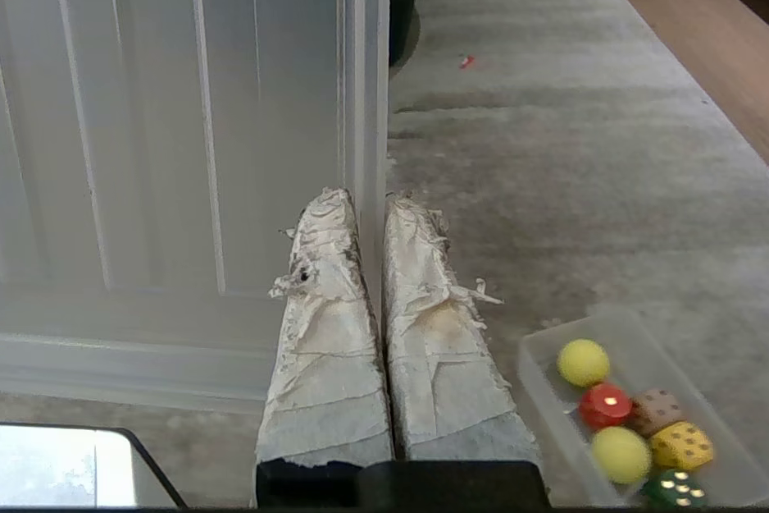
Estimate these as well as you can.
**So how far away from us is the red die located at <605, 404> in this picture?**
That's 26.9 inches.

**Is the red die located at <605, 404> small enough across to fit a 4 inches opening?**
Yes

**I'm about to grab the yellow die located at <682, 446>. How wide is it?**
My estimate is 2.7 inches.

**Between the yellow die located at <682, 446> and the red die located at <605, 404>, what's the distance?**
It comes to 3.7 inches.

